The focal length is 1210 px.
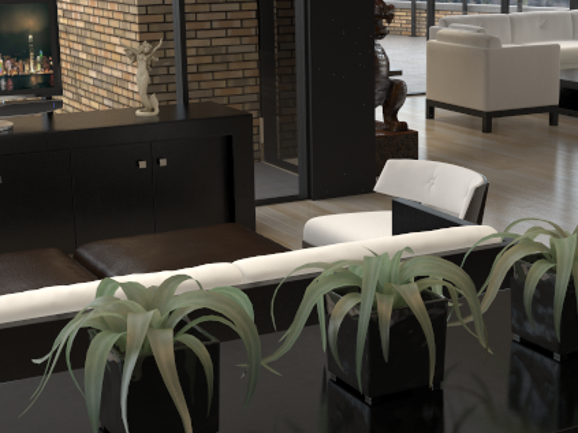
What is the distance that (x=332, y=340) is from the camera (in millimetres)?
1869

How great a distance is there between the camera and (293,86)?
7.98 m

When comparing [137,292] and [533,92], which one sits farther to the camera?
[533,92]

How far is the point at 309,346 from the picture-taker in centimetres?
215

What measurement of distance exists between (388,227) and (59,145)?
2.04 meters

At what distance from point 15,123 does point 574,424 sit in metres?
5.45

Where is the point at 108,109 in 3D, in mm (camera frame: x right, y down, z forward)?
(-1067, -634, 7254)

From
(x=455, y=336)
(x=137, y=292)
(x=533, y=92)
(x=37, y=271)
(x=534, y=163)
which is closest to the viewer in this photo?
(x=137, y=292)

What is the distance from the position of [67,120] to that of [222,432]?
5.27 meters

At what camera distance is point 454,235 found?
4.00m

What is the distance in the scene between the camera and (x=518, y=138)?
10290mm

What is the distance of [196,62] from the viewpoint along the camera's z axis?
7.65 meters

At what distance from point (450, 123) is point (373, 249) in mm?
7447

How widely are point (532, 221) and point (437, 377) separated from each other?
5.62m

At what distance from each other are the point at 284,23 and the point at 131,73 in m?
1.08

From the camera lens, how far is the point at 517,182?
8545mm

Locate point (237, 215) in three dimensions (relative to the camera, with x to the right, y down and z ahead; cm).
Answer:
(-30, -1, 710)

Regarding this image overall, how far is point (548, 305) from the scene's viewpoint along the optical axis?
2.05 metres

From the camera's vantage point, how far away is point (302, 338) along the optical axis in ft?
7.18

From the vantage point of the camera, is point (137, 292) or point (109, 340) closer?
point (109, 340)

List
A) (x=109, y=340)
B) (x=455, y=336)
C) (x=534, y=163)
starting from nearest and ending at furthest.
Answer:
(x=109, y=340)
(x=455, y=336)
(x=534, y=163)

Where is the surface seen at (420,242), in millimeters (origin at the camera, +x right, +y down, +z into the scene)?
(430, 85, 3927)
